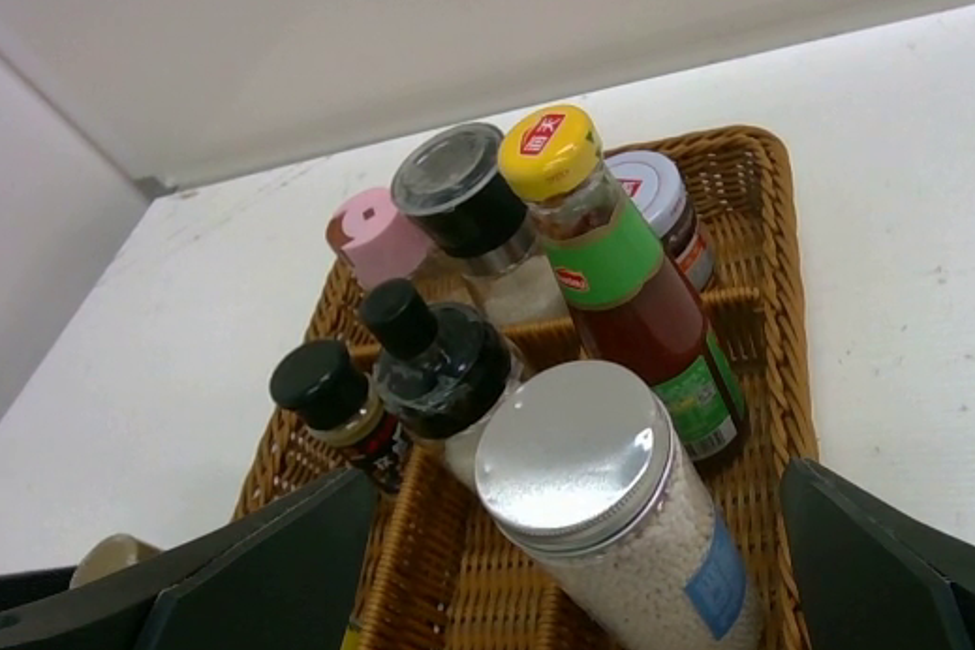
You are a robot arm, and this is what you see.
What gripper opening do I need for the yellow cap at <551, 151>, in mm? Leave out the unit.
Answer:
32
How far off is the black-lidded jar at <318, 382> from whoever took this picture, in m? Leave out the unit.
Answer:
0.336
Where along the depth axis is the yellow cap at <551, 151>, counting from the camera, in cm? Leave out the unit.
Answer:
22.7
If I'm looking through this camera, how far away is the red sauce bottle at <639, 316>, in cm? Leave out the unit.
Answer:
27.4
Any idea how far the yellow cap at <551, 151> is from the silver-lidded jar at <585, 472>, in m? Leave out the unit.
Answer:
0.099
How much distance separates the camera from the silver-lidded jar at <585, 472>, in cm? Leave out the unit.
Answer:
20.4
